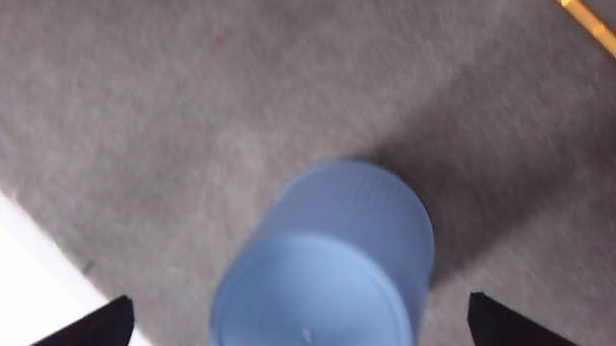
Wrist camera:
Prompt: The cupholder located at (318, 323) sideways from the fingers: how far? Give it in mm.
Response: right: 3 millimetres

Prompt: So how far away from us is the cupholder located at (318, 323) in this picture? Give it in mm.
Response: about 117 millimetres

